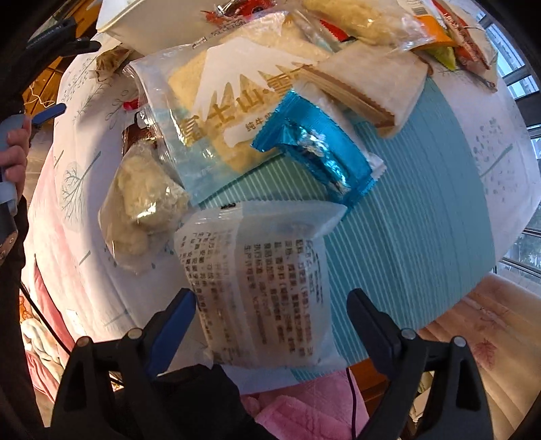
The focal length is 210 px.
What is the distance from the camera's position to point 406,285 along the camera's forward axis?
121mm

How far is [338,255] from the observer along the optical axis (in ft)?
0.412

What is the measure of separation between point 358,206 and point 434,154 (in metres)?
0.075

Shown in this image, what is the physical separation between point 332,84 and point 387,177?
0.220ft

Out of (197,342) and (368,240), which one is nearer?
(368,240)

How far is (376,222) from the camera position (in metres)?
0.120

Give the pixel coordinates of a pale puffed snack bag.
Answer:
(145, 203)

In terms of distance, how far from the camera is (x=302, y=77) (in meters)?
0.091

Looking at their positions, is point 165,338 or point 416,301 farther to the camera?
point 416,301

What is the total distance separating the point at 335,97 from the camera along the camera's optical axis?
0.314ft

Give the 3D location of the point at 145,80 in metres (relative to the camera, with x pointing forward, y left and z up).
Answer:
(0.125, 0.116, 0.141)

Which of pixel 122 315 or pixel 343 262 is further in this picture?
pixel 122 315

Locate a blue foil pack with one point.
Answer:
[314, 149]

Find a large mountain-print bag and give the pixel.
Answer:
[217, 112]

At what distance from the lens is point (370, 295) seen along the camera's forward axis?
0.126 meters

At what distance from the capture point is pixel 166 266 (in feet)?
0.479

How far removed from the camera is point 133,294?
0.511ft

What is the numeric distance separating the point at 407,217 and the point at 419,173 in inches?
1.27

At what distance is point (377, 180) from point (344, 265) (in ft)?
0.192

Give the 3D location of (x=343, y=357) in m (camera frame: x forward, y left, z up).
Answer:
(0.135, -0.057, -0.098)
